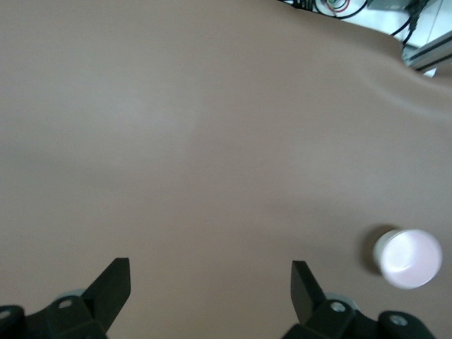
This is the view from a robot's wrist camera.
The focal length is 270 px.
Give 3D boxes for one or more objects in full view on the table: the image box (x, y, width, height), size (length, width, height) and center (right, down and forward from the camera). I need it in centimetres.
1. white cup: [373, 230, 69, 59], [12.5, 11.8, 5.0], [37.9, 18.3, 57.3] cm

